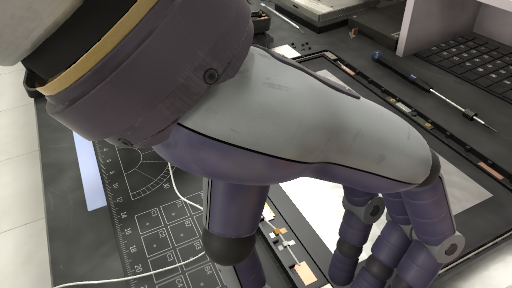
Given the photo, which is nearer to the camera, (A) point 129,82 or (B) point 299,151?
(A) point 129,82

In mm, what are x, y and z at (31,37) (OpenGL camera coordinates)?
(-46, 22, -79)

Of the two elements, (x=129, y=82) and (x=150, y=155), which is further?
(x=150, y=155)

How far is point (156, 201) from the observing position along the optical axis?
0.353 m

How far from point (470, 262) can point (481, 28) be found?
43.8 centimetres

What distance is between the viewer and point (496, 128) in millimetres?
417

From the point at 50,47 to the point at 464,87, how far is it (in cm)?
50.2

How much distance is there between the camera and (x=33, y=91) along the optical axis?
0.489m

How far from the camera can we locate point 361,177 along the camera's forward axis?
0.440 feet

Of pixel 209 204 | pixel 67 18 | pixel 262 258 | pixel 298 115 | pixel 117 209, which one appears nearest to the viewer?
pixel 67 18

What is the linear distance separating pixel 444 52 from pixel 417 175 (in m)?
0.469

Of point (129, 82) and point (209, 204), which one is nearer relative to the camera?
point (129, 82)

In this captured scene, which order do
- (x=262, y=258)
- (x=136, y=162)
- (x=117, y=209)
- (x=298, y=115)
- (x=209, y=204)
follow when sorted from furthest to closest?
1. (x=136, y=162)
2. (x=117, y=209)
3. (x=262, y=258)
4. (x=209, y=204)
5. (x=298, y=115)

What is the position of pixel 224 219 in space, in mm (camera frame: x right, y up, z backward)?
(-13, -32, -162)

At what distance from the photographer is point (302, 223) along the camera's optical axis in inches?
12.74

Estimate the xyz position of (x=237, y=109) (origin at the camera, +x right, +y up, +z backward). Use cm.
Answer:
(-0.5, 0.9, -9.8)

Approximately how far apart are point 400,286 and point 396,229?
29mm

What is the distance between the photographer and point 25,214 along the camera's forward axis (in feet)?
4.397

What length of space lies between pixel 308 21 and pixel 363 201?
1.551ft

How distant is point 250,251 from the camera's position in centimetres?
17.2

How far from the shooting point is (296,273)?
0.944 ft

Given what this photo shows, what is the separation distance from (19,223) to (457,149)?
54.65 inches

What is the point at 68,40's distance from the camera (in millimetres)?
84
